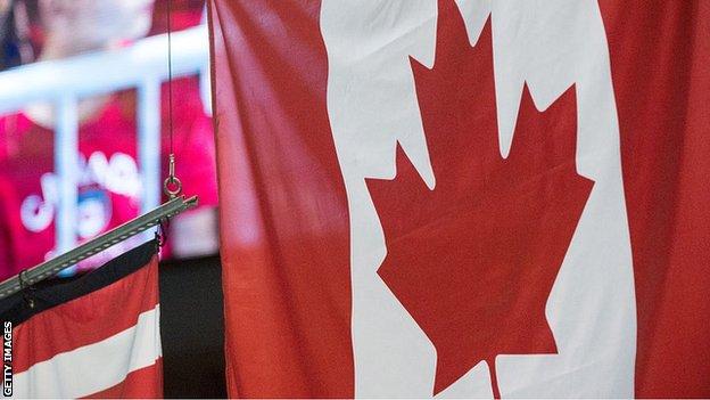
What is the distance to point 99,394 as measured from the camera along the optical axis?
6812 millimetres

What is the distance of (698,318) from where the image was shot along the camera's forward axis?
6.95 m

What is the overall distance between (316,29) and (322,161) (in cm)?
39

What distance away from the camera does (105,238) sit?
683 cm

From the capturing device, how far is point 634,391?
23.0 ft

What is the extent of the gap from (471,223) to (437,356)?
0.39m

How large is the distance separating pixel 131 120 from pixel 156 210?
1.22 meters

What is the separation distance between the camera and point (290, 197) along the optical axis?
704 cm

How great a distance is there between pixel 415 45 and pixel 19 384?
4.84ft

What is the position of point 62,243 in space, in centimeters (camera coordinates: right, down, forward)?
(-92, 14, 804)

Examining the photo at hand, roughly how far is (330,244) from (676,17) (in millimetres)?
1163

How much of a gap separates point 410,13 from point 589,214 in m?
0.78

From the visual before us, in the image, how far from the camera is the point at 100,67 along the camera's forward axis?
818 cm

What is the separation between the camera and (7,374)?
6770 mm

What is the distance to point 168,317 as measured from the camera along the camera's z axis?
26.2 feet

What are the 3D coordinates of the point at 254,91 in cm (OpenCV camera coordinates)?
(-28, -30, 709)

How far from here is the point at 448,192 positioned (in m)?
7.15

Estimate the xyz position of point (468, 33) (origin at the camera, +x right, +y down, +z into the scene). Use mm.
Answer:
(321, -470, 7254)
